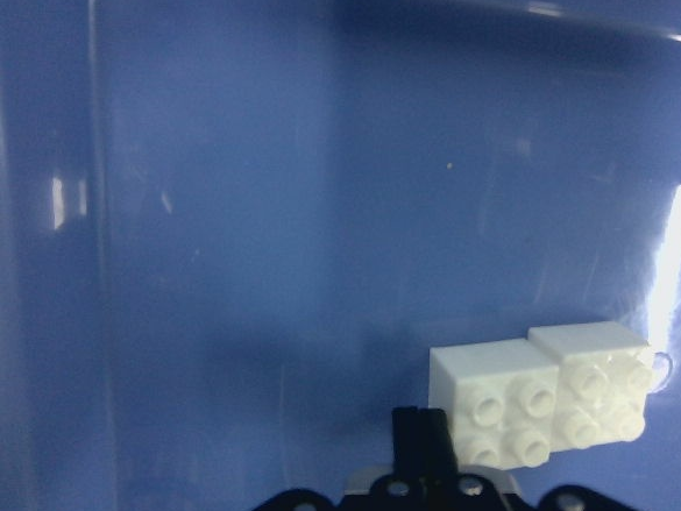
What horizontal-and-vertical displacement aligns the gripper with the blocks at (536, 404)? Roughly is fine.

Right 3 cm; up 1 cm.

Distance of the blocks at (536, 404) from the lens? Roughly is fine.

15 cm.

